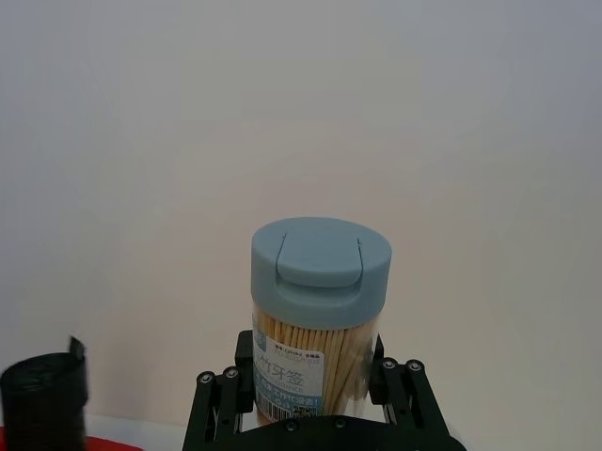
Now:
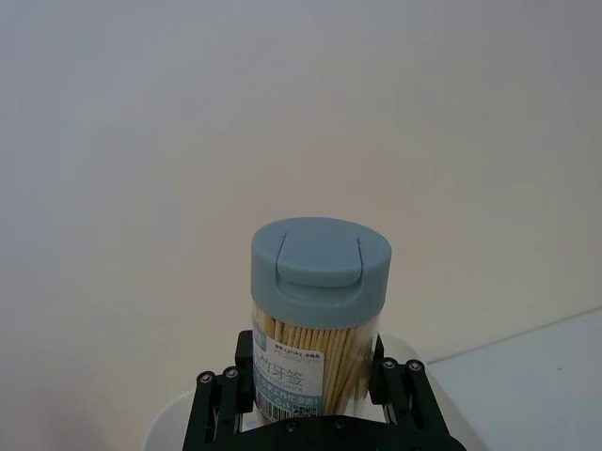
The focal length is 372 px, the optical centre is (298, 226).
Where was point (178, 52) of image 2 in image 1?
[359, 115]
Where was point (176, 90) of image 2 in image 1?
[344, 141]
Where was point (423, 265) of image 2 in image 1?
[476, 358]
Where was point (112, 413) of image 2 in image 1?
[164, 370]
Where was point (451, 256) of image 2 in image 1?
[503, 360]
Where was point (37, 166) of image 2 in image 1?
[216, 156]
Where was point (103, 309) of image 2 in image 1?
[204, 282]
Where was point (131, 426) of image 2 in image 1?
[172, 387]
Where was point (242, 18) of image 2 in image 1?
[418, 109]
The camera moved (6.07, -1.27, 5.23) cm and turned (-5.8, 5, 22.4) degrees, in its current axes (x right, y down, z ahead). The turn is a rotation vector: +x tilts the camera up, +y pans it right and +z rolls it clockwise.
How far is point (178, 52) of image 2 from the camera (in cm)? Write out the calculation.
In image 1: (359, 115)
Lens distortion: small
Without the rotation = (359, 115) rotated by (5.8, -5, -22.4) degrees = (273, 65)
Parallax in x = 273 - 178 = 95 px
Pixels from centre = 273 - 298 = -25 px
Depth = (focal length × move right - pixels from centre × move ahead) / parallax = (372 × 6.07 - (-25) × 5.23) / 95 = (2258.04 - (-130.75)) / 95 = 2388.79 / 95 = 25.1 cm
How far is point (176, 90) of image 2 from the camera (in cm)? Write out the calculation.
In image 1: (344, 141)
Lens distortion: small
Without the rotation = (344, 141) rotated by (5.8, -5, -22.4) degrees = (269, 96)
Parallax in x = 269 - 176 = 93 px
Pixels from centre = 269 - 298 = -29 px
Depth = (focal length × move right - pixels from centre × move ahead) / parallax = (372 × 6.07 - (-29) × 5.23) / 93 = (2258.04 - (-151.67)) / 93 = 2409.71 / 93 = 25.9 cm
